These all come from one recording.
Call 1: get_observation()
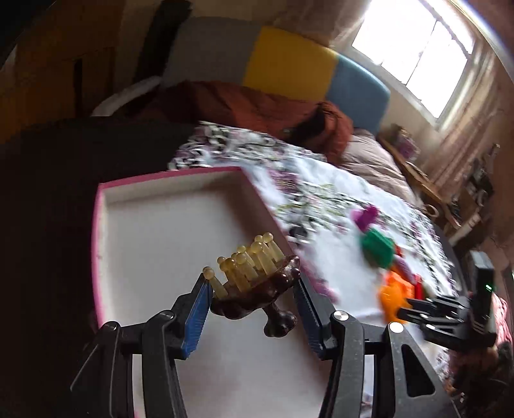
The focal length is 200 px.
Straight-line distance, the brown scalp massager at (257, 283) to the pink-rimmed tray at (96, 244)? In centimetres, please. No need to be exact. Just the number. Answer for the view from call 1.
15

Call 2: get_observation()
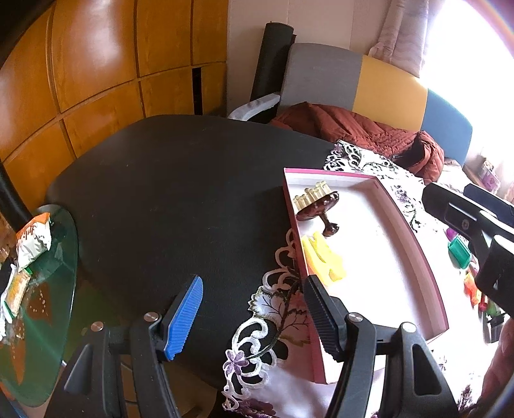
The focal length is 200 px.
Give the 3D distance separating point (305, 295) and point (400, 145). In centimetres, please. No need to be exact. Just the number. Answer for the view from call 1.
154

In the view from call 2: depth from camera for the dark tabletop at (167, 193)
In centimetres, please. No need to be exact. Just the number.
31

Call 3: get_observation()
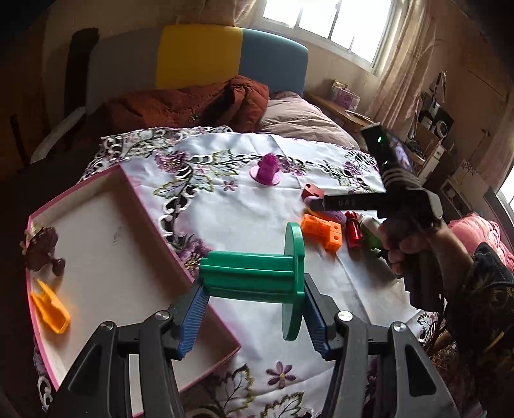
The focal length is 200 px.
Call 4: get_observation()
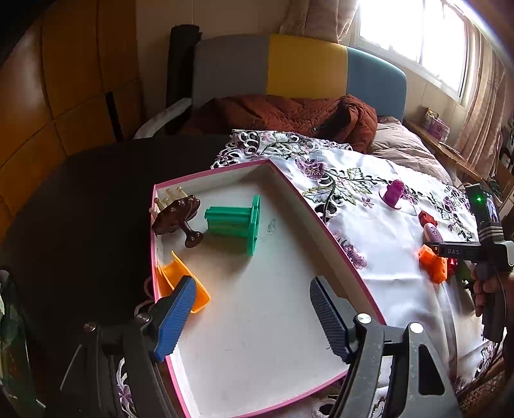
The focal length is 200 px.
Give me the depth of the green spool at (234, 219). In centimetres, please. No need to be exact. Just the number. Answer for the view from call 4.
22

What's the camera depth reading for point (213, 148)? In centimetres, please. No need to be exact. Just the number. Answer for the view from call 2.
41

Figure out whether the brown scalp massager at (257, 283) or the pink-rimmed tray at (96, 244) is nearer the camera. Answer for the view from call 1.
brown scalp massager

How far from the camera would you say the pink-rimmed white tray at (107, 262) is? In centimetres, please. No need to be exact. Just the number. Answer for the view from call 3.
18

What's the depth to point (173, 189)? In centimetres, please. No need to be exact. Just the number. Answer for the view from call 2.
31

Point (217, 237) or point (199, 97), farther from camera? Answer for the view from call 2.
point (199, 97)

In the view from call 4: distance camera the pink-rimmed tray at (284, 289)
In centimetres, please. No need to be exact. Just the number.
20

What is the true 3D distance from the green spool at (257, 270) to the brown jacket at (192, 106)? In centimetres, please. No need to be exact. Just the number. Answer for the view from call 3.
66

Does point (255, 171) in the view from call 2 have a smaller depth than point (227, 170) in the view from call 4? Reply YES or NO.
NO

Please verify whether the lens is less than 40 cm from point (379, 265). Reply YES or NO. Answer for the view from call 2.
YES

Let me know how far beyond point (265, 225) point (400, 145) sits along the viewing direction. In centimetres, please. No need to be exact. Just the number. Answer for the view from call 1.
82

